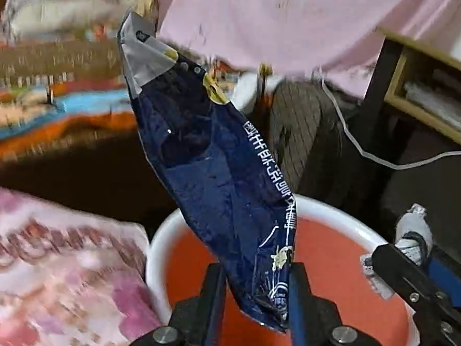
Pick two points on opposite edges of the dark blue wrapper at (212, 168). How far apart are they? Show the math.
Actual size: about 4.4 cm
Edges: (169, 195), (261, 138)
Size in the image = sqrt((261 - 169)^2 + (195 - 138)^2) = 108 px
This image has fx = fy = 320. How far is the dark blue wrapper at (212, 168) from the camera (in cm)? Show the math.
Depth = focal length * actual size / size in the image = 320 * 4.4 / 108 = 13.0 cm
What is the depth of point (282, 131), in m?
0.84
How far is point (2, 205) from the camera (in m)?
0.20
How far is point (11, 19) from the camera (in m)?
1.19
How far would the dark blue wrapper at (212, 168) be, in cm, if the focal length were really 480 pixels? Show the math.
Depth = focal length * actual size / size in the image = 480 * 4.4 / 108 = 19.6 cm
